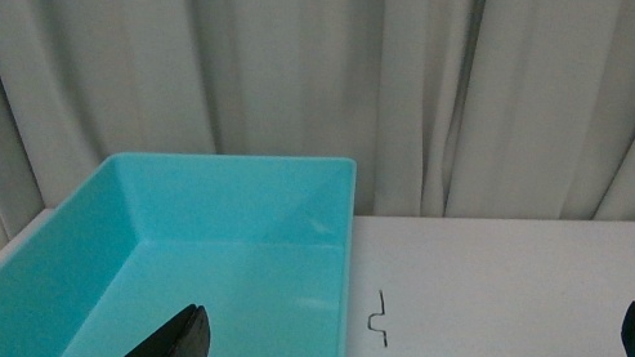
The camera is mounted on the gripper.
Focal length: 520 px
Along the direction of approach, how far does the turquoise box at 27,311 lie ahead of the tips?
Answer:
about 0.210 meters
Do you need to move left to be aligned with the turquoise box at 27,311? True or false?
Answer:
true
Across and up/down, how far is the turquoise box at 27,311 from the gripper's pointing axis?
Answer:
left 0.257 meters; down 0.191 meters
